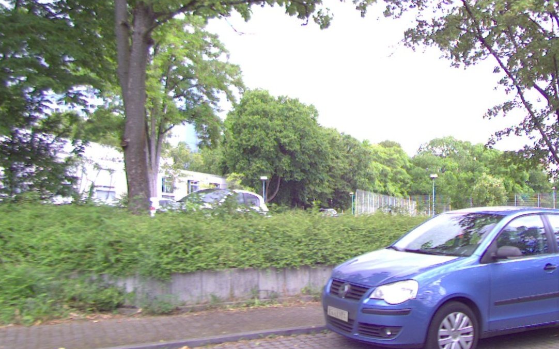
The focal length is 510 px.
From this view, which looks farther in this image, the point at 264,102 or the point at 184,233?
the point at 264,102

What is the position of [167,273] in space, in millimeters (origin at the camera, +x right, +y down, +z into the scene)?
(-1448, 1258, 6831)

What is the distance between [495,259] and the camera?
477 cm

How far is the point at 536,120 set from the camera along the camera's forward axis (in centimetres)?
1174

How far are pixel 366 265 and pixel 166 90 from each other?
29.0 m

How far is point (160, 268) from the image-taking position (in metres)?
6.76

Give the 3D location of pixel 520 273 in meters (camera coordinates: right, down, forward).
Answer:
(2.42, 0.95, 4.83)

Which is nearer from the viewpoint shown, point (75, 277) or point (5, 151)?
point (75, 277)

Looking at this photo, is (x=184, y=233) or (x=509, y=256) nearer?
(x=509, y=256)

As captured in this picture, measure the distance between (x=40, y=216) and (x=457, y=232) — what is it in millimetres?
6501

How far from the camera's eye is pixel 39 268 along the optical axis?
24.0 ft

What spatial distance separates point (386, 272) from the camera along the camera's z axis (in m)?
4.69

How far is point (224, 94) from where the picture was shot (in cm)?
3649

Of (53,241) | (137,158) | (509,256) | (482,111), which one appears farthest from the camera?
(482,111)

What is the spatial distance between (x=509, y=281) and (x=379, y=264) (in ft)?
4.39

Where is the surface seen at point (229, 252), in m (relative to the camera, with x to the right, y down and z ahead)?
(-0.70, 1.07, 7.32)

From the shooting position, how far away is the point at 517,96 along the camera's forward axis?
1188cm

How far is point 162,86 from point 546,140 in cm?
2539

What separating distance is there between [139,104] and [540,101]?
9.39 m

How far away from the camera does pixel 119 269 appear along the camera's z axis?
6866mm

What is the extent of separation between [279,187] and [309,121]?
9.64 m

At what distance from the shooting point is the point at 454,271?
456 cm

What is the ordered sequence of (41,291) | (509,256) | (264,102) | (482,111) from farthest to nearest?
1. (264,102)
2. (482,111)
3. (41,291)
4. (509,256)
